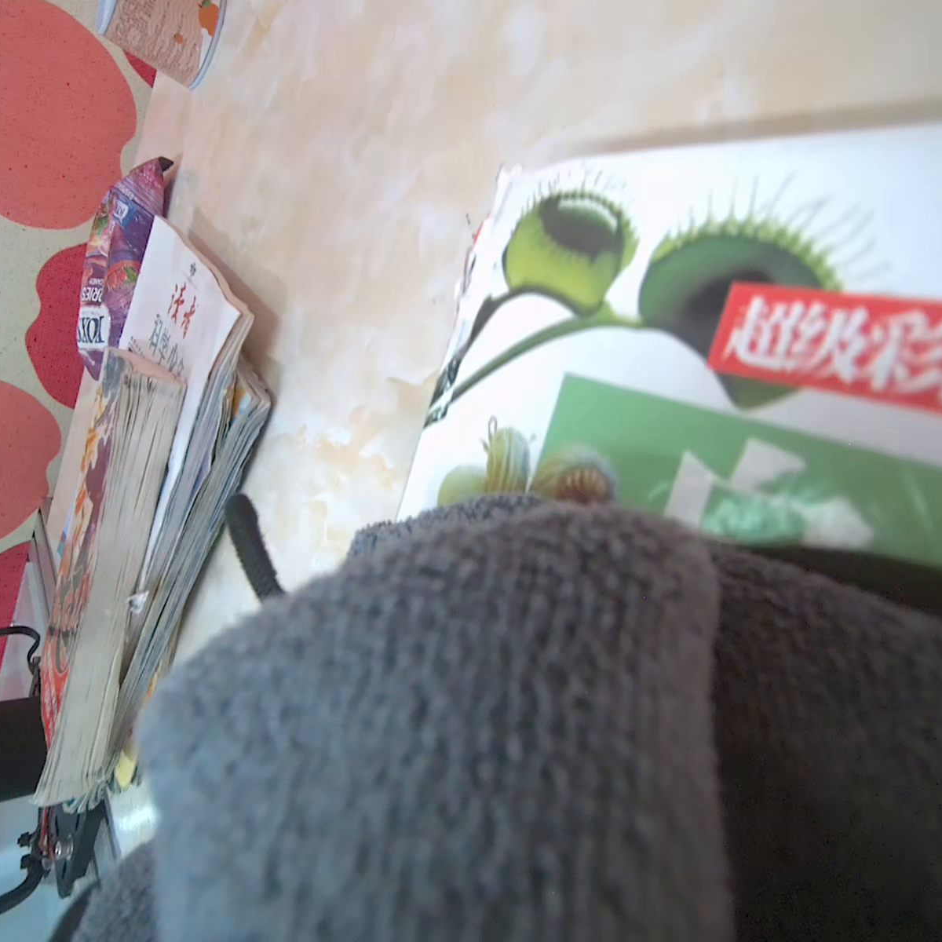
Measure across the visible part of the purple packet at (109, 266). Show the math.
True span ≈ 15.7 cm
Edges: (80, 353), (146, 162)
Span in pixels = sqrt((146 - 80)^2 + (353 - 162)^2) = 202 px
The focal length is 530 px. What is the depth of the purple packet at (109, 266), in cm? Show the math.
Depth = focal length * true span / span in pixels = 530 * 15.7 / 202 = 41.2 cm
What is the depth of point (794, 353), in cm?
7.6
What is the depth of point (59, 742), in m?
0.260
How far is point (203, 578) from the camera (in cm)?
27.1
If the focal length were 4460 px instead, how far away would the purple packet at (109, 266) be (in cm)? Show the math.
Depth = focal length * true span / span in pixels = 4460 * 15.7 / 202 = 346.6 cm
